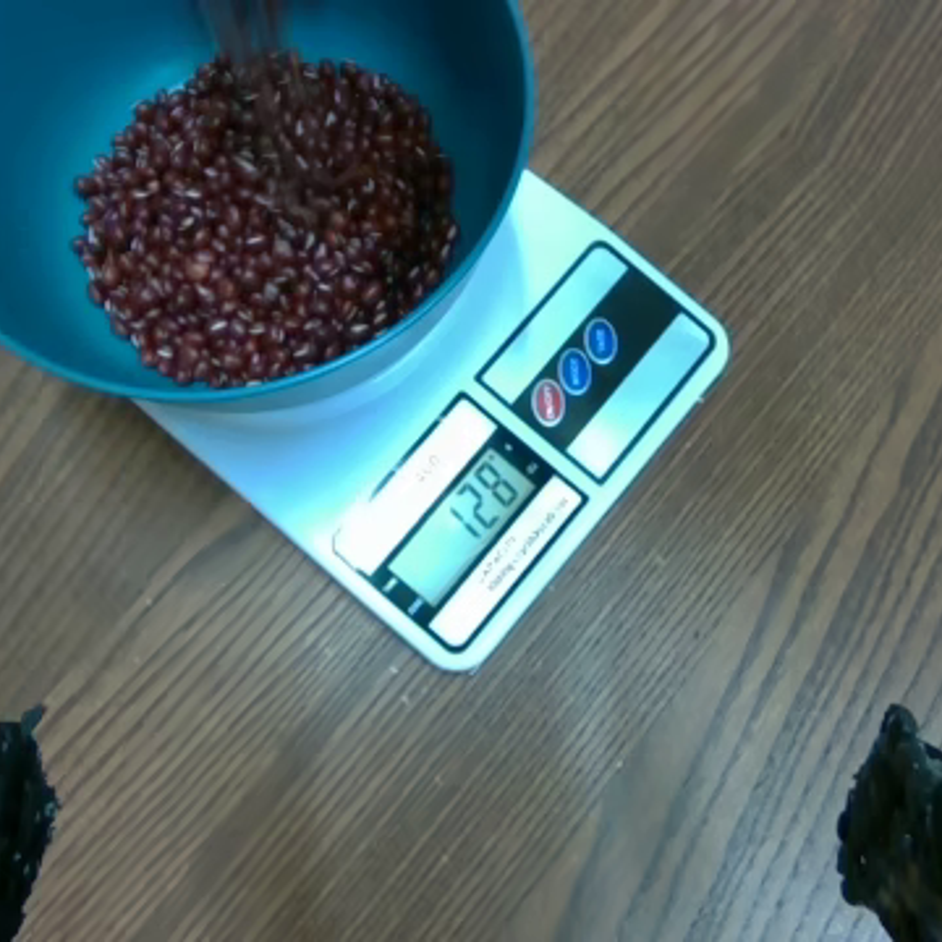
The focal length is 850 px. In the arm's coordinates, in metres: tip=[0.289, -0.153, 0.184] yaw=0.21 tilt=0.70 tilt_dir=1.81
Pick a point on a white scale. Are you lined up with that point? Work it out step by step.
White scale: at (440, 480)
Spot straight below the gripper: (475, 717)
Error right in the picture ≈ -0.011 m
Error up in the picture ≈ 0.076 m
Picture right, in the arm's axes = (cos(yaw), sin(yaw)) = (cos(0.21), sin(0.21)) = (0.978, 0.208)
Picture up, in the arm's axes = (-sin(yaw), cos(yaw)) = (-0.208, 0.978)
Move = error right * picture right + error up * picture up = -0.011 * (0.978, 0.208) + 0.076 * (-0.208, 0.978) = (-0.027, 0.072) m
New position = tip + move = (0.289, -0.153) + (-0.027, 0.072) = (0.262, -0.081) m
Length of the move = sqrt((-0.027)^2 + 0.072^2) = 0.077 m
Lined up (within 0.02 m)? 0.077 >= 0.02, so no
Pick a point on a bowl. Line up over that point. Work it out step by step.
Bowl: at (27, 74)
Spot straight below the gripper: (475, 717)
Error right in the picture ≈ -0.137 m
Error up in the picture ≈ 0.189 m
Picture right, in the arm's axes = (cos(yaw), sin(yaw)) = (cos(0.21), sin(0.21)) = (0.978, 0.208)
Picture up, in the arm's axes = (-sin(yaw), cos(yaw)) = (-0.208, 0.978)
Move = error right * picture right + error up * picture up = -0.137 * (0.978, 0.208) + 0.189 * (-0.208, 0.978) = (-0.173, 0.156) m
New position = tip + move = (0.289, -0.153) + (-0.173, 0.156) = (0.116, 0.003) m
Length of the move = sqrt((-0.173)^2 + 0.156^2) = 0.233 m
Lined up to begin with (within 0.02 m)? 0.233 >= 0.02, so no
